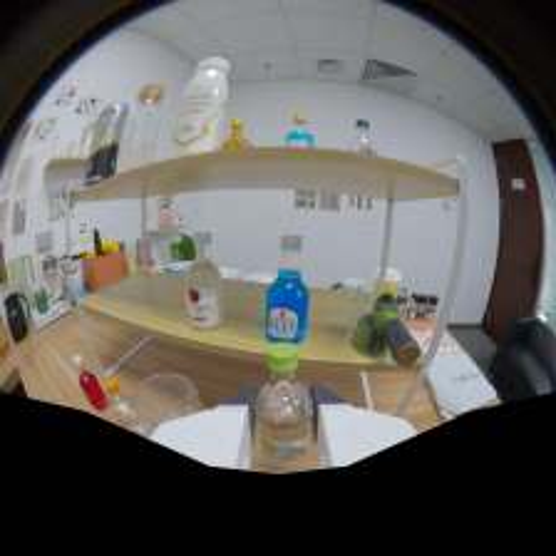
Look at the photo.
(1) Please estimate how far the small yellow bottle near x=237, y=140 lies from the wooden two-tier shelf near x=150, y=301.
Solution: Close to 259mm.
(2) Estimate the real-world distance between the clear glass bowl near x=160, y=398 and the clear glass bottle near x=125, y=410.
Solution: Roughly 82mm in a straight line.
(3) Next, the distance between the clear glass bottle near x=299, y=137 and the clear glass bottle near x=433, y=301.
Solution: The distance is about 625mm.
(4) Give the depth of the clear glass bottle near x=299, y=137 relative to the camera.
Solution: 232mm, roughly.
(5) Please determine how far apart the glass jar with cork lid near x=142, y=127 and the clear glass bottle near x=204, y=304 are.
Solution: Estimated: 223mm.
